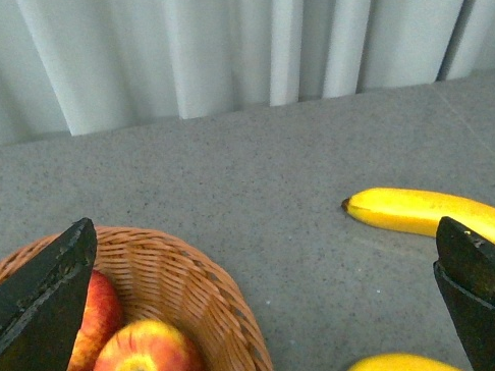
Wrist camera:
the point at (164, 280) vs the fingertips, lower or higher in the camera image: lower
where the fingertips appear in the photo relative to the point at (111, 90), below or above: below
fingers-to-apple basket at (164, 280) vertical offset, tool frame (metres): down 0.179
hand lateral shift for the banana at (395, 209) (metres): right 0.150
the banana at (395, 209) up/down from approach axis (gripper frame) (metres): down 0.169
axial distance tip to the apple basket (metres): 0.137
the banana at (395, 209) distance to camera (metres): 0.368
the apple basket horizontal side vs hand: left
